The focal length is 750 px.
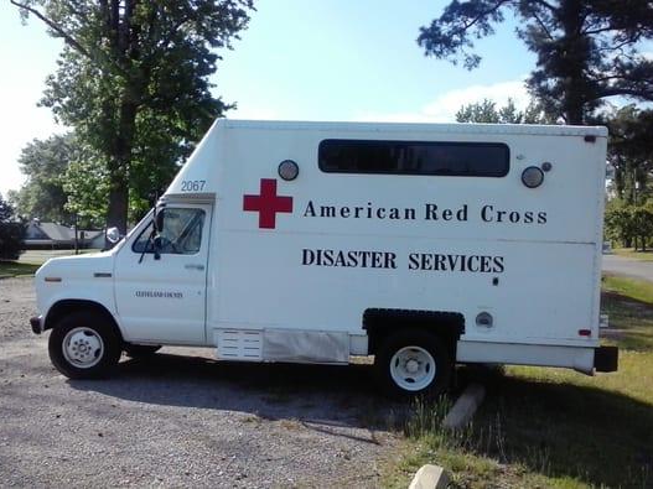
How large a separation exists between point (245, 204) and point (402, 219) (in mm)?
1685

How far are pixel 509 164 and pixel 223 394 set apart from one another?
13.0 ft

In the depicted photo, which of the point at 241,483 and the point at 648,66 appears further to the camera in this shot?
the point at 648,66

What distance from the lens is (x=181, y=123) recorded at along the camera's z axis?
32037 mm

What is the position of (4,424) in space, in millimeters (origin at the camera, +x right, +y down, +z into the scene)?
(-2909, 1622, 6738)

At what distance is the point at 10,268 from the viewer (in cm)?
3881

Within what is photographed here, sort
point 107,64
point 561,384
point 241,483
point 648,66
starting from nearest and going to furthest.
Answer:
1. point 241,483
2. point 561,384
3. point 648,66
4. point 107,64

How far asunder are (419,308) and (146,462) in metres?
3.28

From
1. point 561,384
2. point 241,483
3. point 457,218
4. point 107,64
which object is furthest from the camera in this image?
point 107,64

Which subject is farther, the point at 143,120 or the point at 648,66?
the point at 143,120

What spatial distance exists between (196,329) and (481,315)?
3129mm

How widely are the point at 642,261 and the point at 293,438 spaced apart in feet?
160

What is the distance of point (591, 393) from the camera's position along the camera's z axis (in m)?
9.06

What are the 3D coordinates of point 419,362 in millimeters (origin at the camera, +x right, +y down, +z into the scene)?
(997, 1264, 8028)

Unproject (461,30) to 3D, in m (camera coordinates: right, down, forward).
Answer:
(4.04, -6.42, 22.41)

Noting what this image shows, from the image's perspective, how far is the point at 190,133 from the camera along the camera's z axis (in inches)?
1274

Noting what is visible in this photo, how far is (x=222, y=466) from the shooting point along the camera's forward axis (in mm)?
5762

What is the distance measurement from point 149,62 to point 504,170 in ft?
82.5

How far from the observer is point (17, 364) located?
31.6ft

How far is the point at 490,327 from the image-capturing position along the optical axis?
776 centimetres

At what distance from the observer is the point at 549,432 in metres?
6.97

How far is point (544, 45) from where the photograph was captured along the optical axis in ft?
69.3

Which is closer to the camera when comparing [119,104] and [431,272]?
[431,272]
